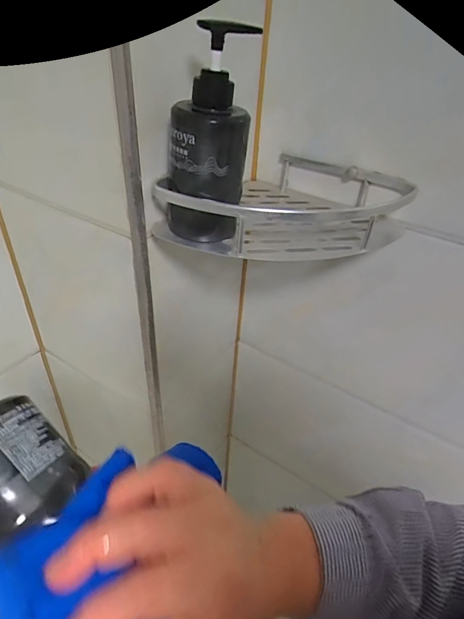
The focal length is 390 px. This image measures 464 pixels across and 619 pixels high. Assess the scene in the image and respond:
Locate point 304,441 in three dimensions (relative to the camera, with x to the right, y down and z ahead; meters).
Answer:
(0.139, 0.253, 0.753)

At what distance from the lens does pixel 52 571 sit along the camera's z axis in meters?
0.174

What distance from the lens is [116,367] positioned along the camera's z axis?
0.570 m

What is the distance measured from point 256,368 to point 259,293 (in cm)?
18.0

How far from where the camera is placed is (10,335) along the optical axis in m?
0.585

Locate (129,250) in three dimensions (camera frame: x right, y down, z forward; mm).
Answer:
(-110, -63, 418)

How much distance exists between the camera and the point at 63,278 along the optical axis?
527 millimetres

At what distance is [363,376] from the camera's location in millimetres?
615

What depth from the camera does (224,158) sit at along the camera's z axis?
34.7cm

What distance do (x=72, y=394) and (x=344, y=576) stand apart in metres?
0.606

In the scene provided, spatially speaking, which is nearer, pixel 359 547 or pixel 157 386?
pixel 359 547

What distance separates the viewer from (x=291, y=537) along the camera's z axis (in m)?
0.242

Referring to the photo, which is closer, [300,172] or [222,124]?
[222,124]

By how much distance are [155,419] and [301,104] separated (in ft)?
1.546

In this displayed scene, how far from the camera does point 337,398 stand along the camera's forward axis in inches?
25.70

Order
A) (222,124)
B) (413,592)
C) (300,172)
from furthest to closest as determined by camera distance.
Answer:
(300,172) → (222,124) → (413,592)

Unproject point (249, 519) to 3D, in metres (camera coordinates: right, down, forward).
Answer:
(0.011, 0.128, 0.238)

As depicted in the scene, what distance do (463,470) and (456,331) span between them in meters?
0.229

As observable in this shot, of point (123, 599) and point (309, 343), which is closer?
point (123, 599)

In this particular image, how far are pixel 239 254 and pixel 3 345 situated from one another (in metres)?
0.411

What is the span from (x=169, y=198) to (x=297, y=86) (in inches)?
8.87

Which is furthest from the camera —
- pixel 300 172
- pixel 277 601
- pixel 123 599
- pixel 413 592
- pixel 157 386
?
pixel 157 386

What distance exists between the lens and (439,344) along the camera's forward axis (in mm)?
519
